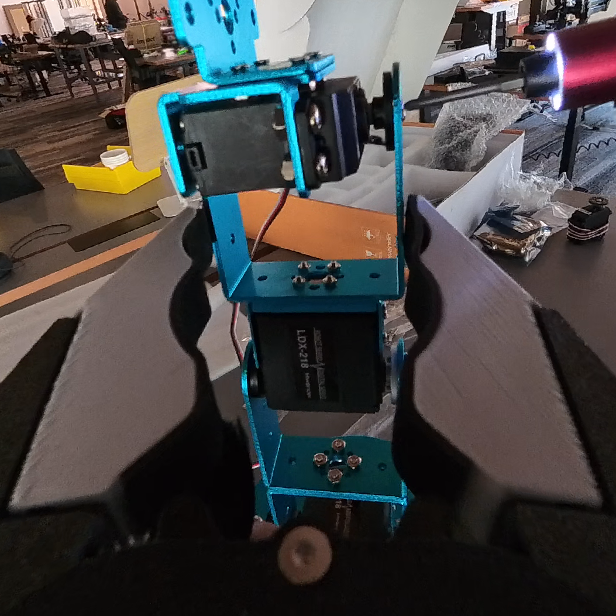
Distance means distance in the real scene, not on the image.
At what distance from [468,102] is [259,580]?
0.744 m

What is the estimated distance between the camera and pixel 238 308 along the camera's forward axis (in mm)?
529

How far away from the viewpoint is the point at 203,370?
81 millimetres

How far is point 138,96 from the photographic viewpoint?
3.845 feet

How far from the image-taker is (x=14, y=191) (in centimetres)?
185.9

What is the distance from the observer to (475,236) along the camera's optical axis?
1.902 feet

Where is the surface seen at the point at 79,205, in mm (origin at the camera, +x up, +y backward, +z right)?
(368, -1601, -786)

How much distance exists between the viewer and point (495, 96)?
2.152 feet

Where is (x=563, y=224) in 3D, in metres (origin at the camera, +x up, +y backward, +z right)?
(0.113, -0.595, 0.331)

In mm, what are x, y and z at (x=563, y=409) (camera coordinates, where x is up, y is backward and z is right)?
(-15, -75, 39)

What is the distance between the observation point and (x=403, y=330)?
1.555 feet

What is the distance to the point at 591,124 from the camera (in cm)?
385.5

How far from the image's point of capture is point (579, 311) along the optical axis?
1.542 ft
